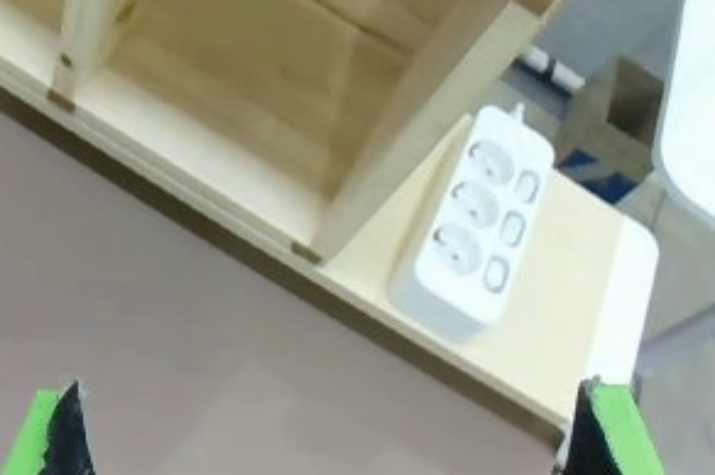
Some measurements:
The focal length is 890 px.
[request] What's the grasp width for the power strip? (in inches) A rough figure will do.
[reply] 3
